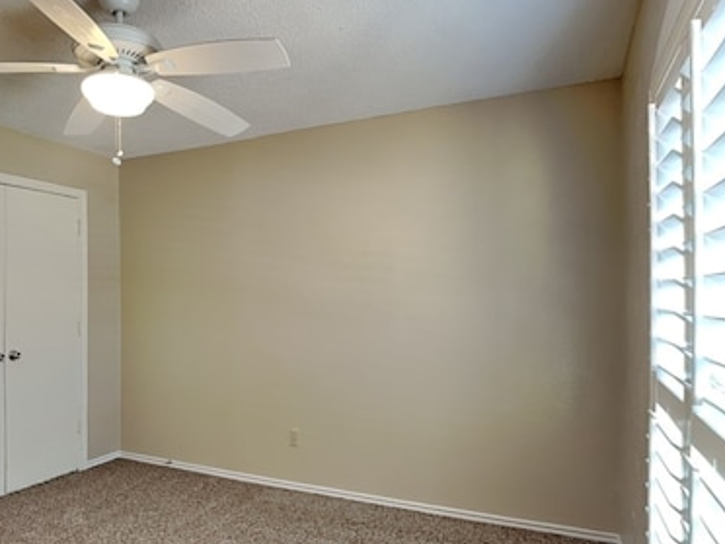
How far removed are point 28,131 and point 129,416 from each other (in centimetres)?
221

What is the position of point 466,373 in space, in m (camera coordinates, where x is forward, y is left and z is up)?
(3.24, -0.57, -0.59)

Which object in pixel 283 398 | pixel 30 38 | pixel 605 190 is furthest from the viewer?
pixel 283 398

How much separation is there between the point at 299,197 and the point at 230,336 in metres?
1.08

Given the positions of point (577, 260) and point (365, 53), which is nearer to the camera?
point (365, 53)

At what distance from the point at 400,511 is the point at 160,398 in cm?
198

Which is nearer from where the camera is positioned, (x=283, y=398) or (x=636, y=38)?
(x=636, y=38)

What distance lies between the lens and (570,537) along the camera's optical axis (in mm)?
3023

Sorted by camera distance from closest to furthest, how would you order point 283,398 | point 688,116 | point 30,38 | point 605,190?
point 688,116 < point 30,38 < point 605,190 < point 283,398

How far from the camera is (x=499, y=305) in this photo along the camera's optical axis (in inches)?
126

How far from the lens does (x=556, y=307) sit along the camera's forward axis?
122 inches

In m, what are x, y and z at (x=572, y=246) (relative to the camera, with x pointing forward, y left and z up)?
(3.08, -1.07, 0.12)

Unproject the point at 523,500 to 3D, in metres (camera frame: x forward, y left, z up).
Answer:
(3.14, -0.87, -1.27)

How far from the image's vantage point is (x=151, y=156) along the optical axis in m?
4.12

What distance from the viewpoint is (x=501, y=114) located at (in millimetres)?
3230

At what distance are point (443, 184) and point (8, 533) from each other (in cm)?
311

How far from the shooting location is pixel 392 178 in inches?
135

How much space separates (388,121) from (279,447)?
2226 mm

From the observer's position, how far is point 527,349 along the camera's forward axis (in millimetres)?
3151

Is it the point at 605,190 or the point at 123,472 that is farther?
the point at 123,472

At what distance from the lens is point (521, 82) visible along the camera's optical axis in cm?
303

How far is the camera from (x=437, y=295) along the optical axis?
10.9 feet

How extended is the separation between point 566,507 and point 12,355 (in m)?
3.45
